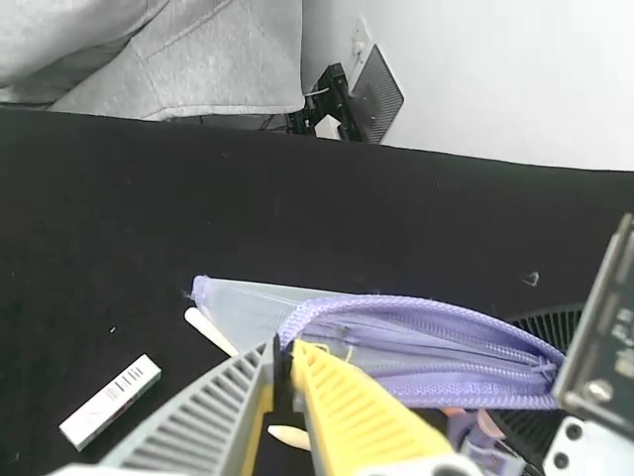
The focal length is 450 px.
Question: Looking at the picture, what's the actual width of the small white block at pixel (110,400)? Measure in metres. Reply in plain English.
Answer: A grasp on the small white block at pixel (110,400) requires a jaw opening of about 0.019 m.

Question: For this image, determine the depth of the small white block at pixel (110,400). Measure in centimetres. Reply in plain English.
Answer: From where the picture was taken, the small white block at pixel (110,400) is about 26.8 cm away.

